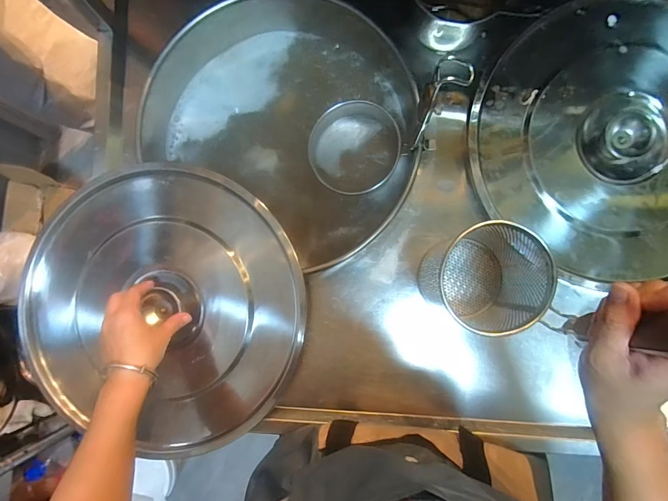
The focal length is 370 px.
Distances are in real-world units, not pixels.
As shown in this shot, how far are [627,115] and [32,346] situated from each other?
86.0 cm

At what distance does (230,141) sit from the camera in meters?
0.613

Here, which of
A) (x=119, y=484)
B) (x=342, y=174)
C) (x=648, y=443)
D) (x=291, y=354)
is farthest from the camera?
(x=342, y=174)

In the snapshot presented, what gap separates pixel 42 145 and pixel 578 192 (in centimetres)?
166.6

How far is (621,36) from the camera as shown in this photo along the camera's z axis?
1.708 ft

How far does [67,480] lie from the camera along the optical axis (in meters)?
0.323

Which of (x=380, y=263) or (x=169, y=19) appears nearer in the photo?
(x=380, y=263)

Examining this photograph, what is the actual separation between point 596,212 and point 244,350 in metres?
0.514

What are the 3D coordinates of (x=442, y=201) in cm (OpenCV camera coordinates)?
(15.0, -6.7, 52.4)

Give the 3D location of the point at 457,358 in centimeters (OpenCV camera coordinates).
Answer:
(17.9, 16.0, 53.7)

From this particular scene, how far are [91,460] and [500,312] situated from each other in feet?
1.626

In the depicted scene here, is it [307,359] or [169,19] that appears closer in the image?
[307,359]

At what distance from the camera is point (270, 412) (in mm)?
500

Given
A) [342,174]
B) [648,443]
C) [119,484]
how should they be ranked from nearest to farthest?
[648,443] < [119,484] < [342,174]

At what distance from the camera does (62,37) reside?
1.395 m

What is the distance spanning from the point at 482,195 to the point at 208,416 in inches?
19.05

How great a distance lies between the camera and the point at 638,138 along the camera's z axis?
1.619 ft

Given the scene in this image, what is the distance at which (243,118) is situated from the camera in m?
0.616

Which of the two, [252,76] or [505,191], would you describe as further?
[252,76]

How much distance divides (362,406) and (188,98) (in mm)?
554

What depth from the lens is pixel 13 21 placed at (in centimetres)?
148.6

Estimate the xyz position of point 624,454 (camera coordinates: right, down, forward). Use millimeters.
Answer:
(208, 147, 261)

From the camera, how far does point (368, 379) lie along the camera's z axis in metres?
0.511
